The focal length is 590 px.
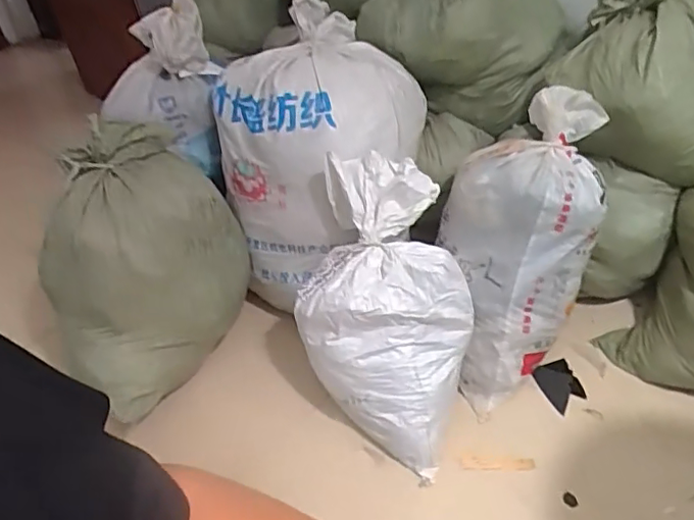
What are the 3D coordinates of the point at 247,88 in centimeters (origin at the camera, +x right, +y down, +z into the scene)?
(-24.7, -42.8, 148.1)

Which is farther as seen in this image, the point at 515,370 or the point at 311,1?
the point at 311,1

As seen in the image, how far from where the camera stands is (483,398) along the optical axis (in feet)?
4.241

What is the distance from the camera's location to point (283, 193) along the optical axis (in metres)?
1.356

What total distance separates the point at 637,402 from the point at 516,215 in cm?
47.2

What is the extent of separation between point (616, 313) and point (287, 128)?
946mm

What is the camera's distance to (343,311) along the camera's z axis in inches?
46.04

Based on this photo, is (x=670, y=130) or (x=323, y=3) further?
(x=323, y=3)

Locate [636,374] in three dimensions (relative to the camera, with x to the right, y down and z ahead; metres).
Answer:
(0.655, 0.260, 1.312)

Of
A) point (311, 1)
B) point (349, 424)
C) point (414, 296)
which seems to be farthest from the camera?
point (311, 1)

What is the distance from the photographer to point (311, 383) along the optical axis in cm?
141.6

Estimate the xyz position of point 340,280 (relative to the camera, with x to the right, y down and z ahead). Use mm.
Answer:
(-13, 43, 1203)

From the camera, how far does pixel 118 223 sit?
1.291m

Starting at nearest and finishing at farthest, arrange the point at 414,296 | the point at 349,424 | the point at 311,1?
the point at 414,296 → the point at 349,424 → the point at 311,1

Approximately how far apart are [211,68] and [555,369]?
1.177 m

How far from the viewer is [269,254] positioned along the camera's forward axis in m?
1.489

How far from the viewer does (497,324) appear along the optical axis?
4.167 ft

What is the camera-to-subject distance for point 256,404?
153.0 cm

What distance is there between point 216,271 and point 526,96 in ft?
2.957

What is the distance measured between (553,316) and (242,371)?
0.827 metres

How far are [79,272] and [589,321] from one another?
3.959 ft

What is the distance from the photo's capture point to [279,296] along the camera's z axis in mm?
1575
